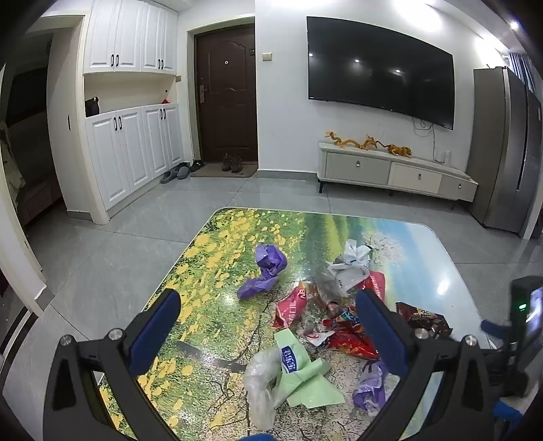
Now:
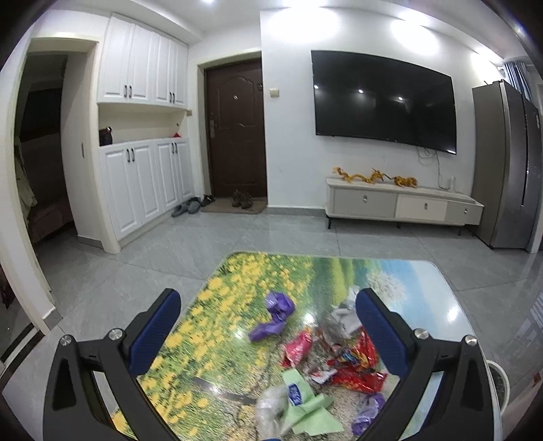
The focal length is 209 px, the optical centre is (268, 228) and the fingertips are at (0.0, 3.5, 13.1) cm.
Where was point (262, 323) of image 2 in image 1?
[251, 279]
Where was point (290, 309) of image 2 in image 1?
[281, 263]
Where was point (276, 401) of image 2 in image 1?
[268, 367]
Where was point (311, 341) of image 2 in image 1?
[305, 299]
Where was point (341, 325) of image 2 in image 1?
[337, 281]
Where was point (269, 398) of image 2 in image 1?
[260, 364]
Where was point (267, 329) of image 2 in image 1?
[257, 285]
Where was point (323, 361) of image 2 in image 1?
[319, 322]
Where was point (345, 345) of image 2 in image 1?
[343, 304]
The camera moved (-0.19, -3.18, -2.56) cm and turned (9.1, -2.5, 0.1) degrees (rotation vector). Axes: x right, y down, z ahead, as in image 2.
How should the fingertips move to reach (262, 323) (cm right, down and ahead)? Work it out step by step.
In image 1: (251, 279)
Lens distortion: small
With the camera's turn undone = (251, 279) rotated by (-9.1, 2.5, -0.1) degrees = (260, 316)
Shift in y = 316 - 323 = -7 px, too small to triangulate
Depth by eye ~ 31.4 cm
Right of the camera ~ -1.0 cm
Down from the camera ~ 15.4 cm
From the fingertips = (right, down, depth) - fingertips = (-1.0, 15.4, 31.4) - (0.0, 3.5, 13.1) = (-1.0, 11.9, 18.3) cm
Between the fingers? no
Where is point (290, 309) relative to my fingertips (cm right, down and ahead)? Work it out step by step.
In image 1: (281, 263)
Lens distortion: too large to triangulate
Depth by eye ~ 32.2 cm
Right of the camera ~ 3.6 cm
Down from the camera ~ 13.2 cm
From the fingertips = (right, down, depth) - fingertips = (3.6, 13.2, 32.2) - (0.0, 3.5, 13.1) = (3.6, 9.7, 19.1) cm
Between the fingers? no
